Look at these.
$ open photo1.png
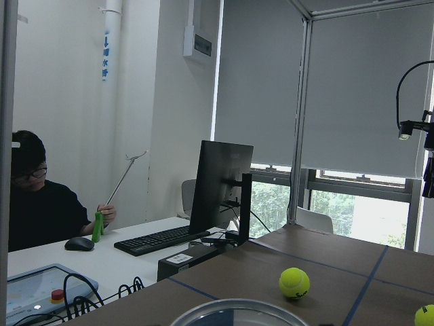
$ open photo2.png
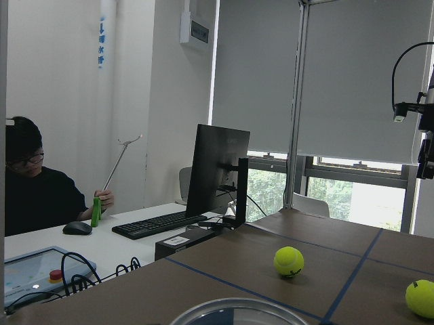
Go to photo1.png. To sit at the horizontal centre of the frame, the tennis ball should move left.
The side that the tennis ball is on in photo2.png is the right.
